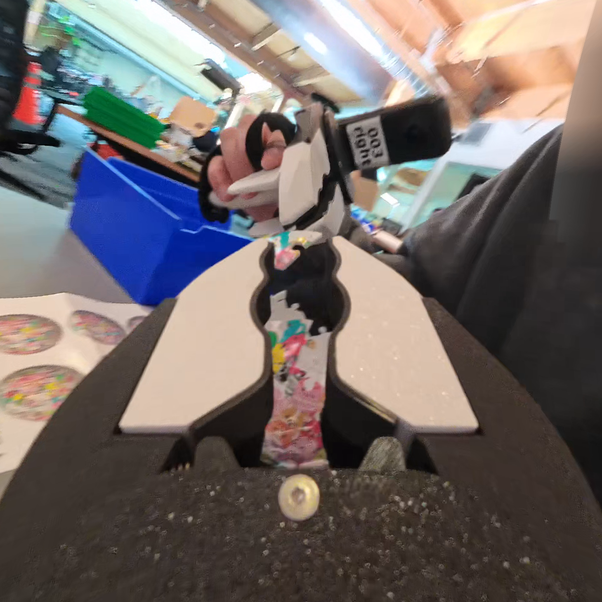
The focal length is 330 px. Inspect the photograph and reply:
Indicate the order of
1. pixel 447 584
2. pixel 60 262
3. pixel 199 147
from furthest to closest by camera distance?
pixel 199 147, pixel 60 262, pixel 447 584

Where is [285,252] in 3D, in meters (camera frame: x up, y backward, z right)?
(0.023, -0.149, -0.007)

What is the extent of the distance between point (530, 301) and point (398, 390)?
26.0 cm

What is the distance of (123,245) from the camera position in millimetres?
356

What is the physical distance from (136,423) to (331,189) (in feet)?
0.602

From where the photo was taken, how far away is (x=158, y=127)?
1.333m

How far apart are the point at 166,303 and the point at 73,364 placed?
18.8cm

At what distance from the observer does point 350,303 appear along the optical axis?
0.304 feet

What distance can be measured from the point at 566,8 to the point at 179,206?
3998mm

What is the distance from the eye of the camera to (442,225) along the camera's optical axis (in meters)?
0.368

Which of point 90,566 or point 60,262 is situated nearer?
point 90,566

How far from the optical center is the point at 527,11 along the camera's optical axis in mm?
2834

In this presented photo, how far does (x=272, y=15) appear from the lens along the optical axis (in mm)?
3417

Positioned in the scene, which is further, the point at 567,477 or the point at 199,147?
the point at 199,147

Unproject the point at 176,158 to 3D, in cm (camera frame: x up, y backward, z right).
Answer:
(65.0, -143.1, -55.8)

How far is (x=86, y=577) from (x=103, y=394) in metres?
0.032

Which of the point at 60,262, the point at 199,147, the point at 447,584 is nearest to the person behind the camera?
the point at 447,584

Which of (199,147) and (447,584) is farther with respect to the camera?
(199,147)

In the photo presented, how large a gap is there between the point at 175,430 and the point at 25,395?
0.631 ft

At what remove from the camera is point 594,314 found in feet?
0.752

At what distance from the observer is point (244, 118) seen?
8.94 inches

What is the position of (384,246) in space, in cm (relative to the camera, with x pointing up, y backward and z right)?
(19.5, -112.1, 28.5)

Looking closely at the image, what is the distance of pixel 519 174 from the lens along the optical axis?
30.4cm
